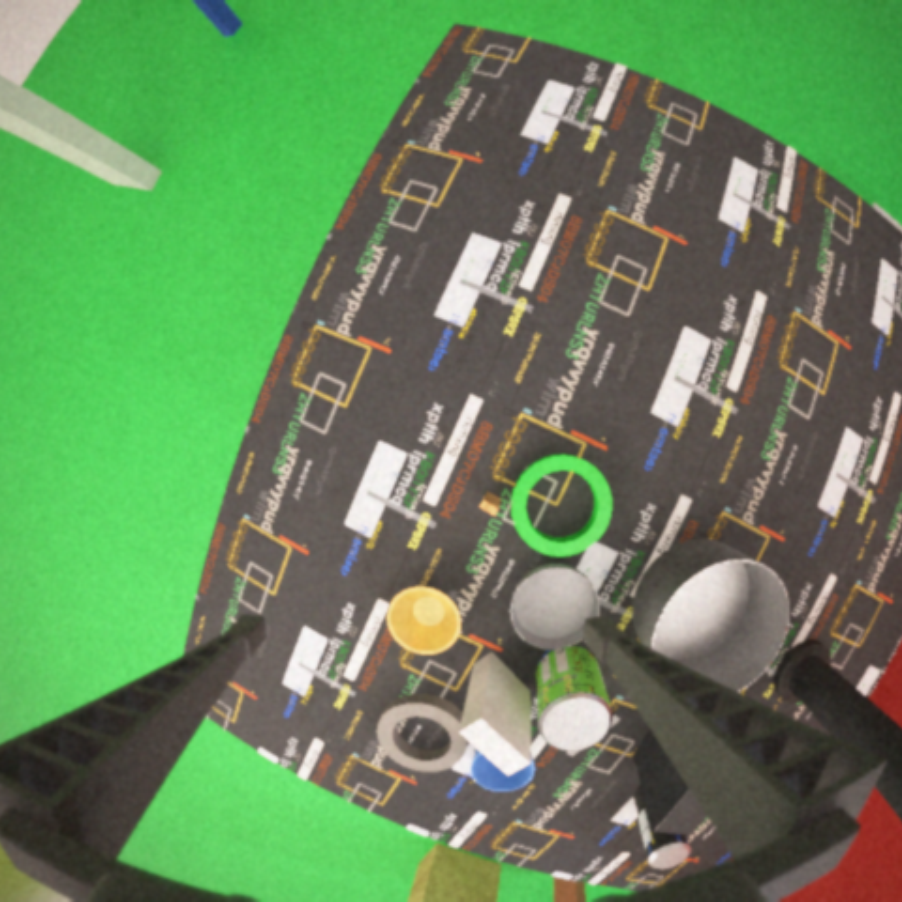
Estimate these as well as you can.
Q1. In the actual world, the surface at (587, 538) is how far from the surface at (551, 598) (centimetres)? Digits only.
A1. 8

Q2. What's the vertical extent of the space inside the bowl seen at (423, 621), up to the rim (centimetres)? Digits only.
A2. 3

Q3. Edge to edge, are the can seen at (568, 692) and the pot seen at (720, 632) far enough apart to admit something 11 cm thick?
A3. no

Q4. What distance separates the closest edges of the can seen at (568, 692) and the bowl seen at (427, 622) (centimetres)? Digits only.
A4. 10

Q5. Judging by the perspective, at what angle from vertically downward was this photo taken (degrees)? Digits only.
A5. 9

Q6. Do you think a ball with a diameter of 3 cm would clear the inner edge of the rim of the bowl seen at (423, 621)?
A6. yes

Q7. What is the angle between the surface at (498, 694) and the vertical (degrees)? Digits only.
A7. 0

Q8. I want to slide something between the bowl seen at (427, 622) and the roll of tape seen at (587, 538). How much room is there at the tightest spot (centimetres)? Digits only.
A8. 10

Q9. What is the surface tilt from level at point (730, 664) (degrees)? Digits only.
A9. 89

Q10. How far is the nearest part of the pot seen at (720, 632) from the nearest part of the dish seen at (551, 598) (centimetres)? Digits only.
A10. 4

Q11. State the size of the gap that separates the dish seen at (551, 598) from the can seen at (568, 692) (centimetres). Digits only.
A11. 1

